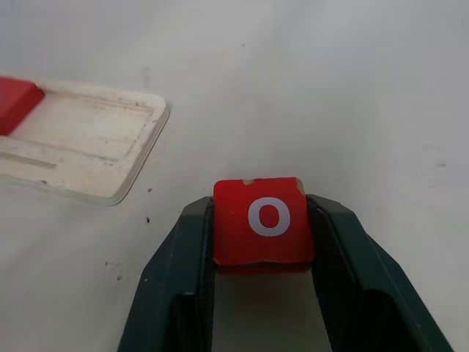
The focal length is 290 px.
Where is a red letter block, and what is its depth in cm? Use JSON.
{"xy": [262, 235], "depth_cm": 8.6}
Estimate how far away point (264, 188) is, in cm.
9.4
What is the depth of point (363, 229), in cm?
7.1
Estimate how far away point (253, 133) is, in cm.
13.1
